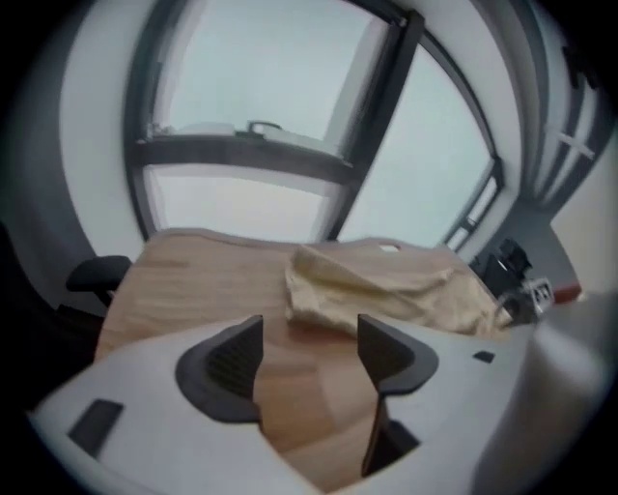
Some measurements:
**For my depth test, please say which of pixel x=252, y=355 and pixel x=192, y=237 is the farther object.**
pixel x=192, y=237

**How much distance separates the camera from pixel x=255, y=203? No need to be exact.**
61 cm

**Tell me the distance between the camera and pixel x=323, y=256. No need to be exact.**
29 cm

**How far is pixel x=444, y=221 from me, looking through this camera? No need to be exact.**
116 cm

**distance from camera to pixel x=320, y=235? No need to be exact.**
79 cm

